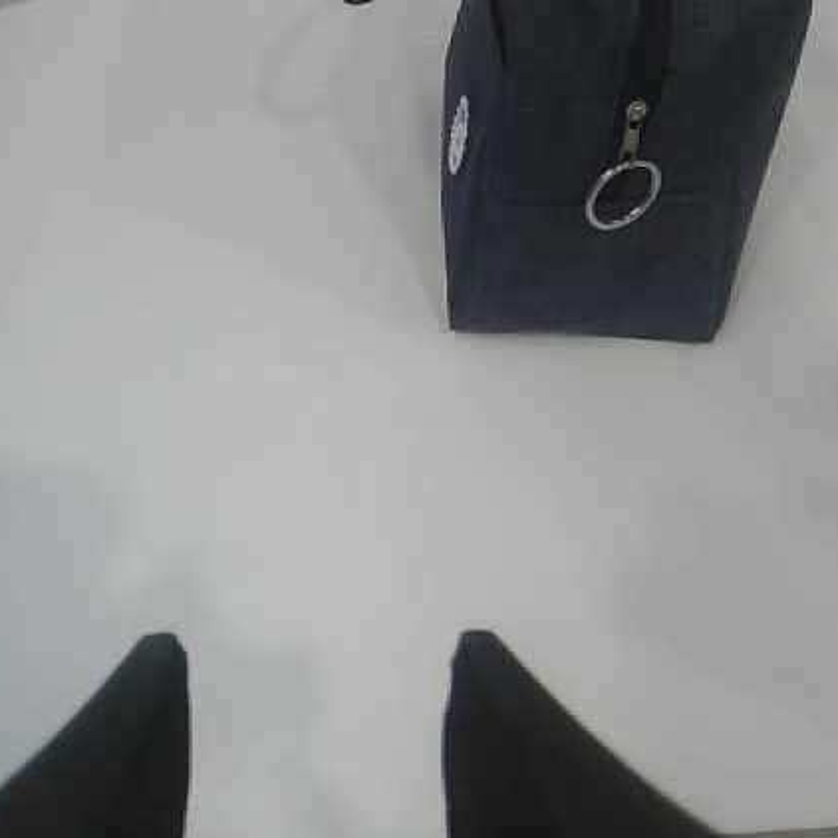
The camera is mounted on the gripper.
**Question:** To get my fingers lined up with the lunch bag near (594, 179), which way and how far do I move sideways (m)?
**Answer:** right by 0.112 m

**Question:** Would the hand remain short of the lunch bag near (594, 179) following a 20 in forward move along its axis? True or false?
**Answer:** false

